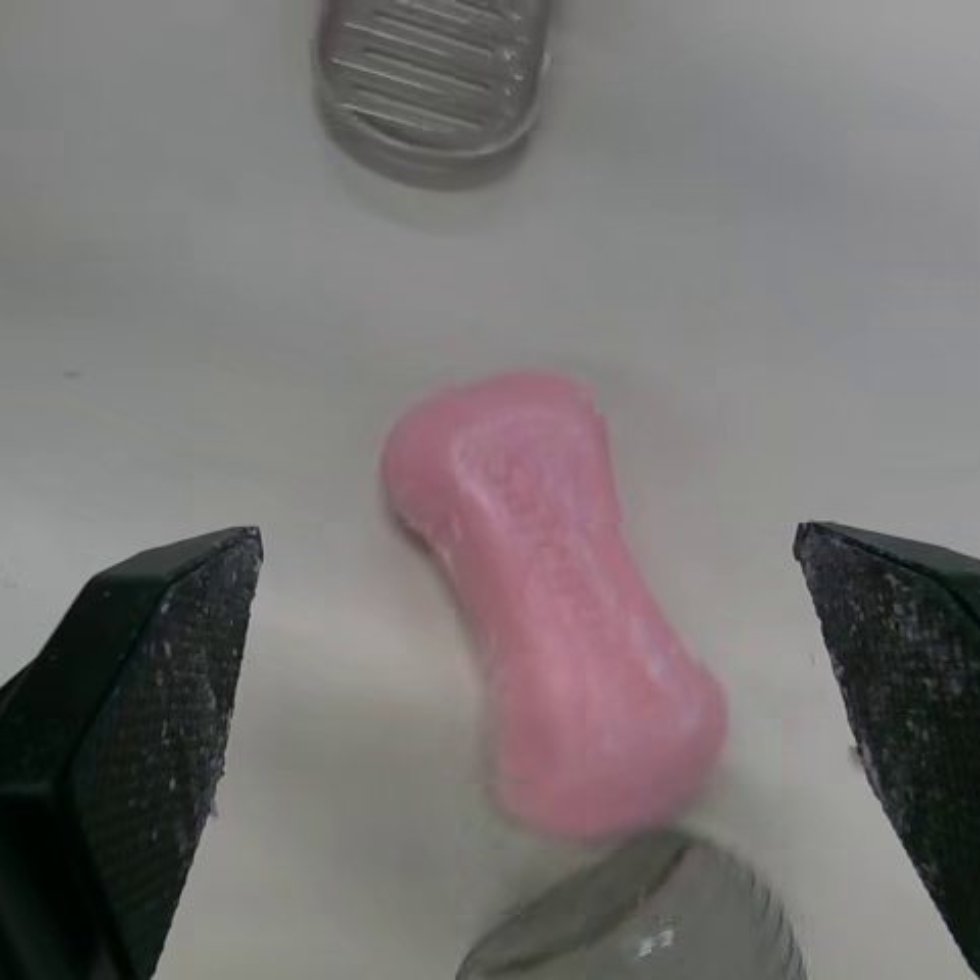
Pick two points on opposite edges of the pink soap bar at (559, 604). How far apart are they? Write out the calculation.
Physical span ≈ 8.8 cm
Opposite edges: (480, 384), (640, 828)
Span in pixels = √((640 - 480)² + (828 - 384)²) = 472 px
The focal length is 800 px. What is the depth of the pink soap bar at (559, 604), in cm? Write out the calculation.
Distance = focal length × physical span / span in pixels = 800 × 8.8 / 472 = 14.9 cm
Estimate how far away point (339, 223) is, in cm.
17.6
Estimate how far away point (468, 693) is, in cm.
15.7
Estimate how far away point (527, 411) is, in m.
0.158
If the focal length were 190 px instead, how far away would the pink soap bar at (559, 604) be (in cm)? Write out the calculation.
Distance = focal length × physical span / span in pixels = 190 × 8.8 / 472 = 3.5 cm
